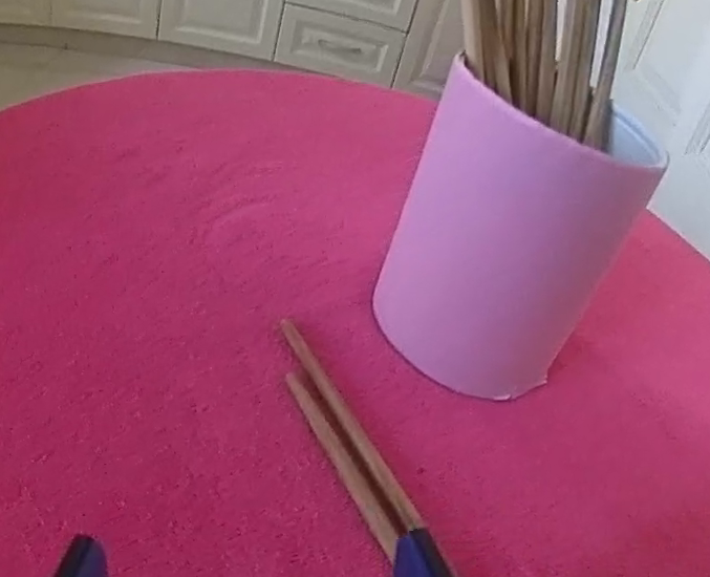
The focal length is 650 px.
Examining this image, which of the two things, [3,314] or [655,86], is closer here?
[3,314]

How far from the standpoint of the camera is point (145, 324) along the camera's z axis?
0.222m

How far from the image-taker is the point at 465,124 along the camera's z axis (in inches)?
7.80

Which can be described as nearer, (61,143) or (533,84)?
(533,84)

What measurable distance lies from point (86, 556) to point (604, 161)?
16.7 centimetres

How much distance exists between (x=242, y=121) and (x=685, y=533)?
1.001 ft

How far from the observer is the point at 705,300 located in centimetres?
36.7

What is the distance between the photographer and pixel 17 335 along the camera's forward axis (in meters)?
0.201

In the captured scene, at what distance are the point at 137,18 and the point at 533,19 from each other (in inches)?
83.43

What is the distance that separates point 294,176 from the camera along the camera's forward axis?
32.5cm

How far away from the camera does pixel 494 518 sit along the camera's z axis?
0.202 metres

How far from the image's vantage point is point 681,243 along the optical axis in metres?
0.415

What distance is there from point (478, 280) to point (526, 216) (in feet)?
0.101

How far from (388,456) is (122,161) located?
0.632ft

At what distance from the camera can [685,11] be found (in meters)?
0.819

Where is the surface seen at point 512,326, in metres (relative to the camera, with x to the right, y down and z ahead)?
(0.055, 0.012, 0.223)

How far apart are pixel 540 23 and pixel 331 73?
2001 millimetres

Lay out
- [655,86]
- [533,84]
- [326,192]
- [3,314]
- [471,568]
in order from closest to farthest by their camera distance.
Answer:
[471,568]
[3,314]
[533,84]
[326,192]
[655,86]

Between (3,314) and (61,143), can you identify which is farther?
(61,143)

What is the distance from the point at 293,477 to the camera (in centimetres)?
19.2

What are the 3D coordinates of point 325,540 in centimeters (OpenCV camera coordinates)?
(-0.7, 7.3, 17.8)

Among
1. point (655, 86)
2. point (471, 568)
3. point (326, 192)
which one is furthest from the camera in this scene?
point (655, 86)

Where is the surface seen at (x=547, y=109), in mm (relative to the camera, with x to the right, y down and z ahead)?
(75, -69, 234)
